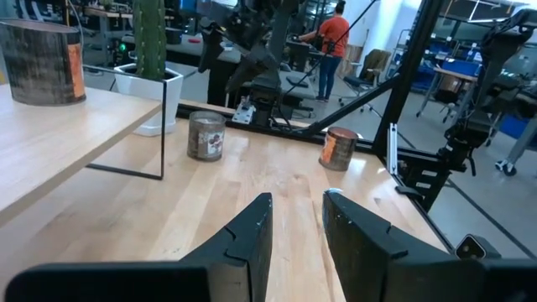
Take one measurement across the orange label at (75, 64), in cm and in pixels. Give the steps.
Actual size: about 6.5 cm
Opposite edges: (73, 45), (79, 96)
Apparent size = sqrt((79 - 73)^2 + (96 - 45)^2) = 51 px
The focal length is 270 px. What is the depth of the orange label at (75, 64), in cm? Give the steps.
Distance from the camera = focal length * actual size / apparent size = 270 * 6.5 / 51 = 34.4 cm
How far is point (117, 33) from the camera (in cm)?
381.9
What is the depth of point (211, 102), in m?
1.142
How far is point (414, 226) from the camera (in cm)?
51.2
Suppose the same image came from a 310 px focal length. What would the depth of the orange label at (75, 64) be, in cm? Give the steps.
Distance from the camera = focal length * actual size / apparent size = 310 * 6.5 / 51 = 39.5 cm
